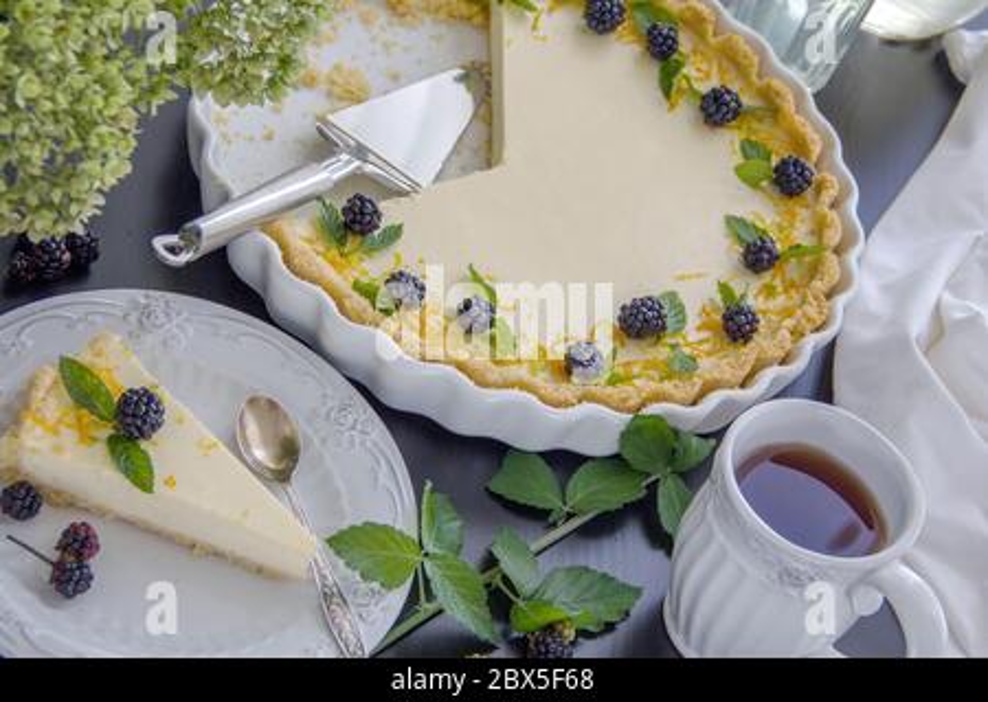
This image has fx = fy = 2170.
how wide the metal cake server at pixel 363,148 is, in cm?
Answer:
5.0
